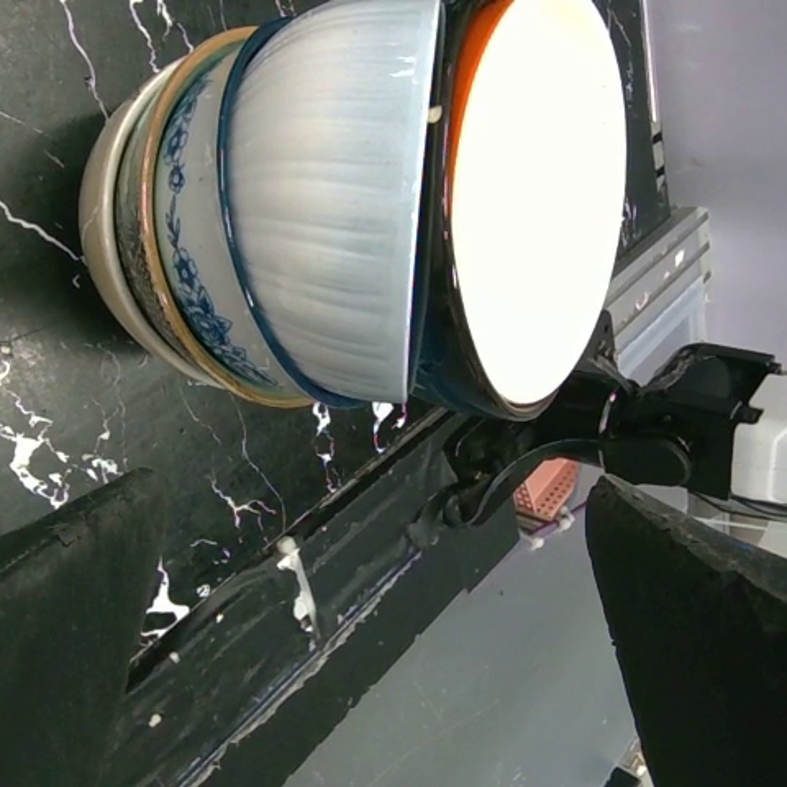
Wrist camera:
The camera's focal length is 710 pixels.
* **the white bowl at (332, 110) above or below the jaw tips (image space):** Above.
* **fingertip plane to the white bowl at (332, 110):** 0.07 metres.
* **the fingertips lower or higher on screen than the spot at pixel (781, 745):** Higher.
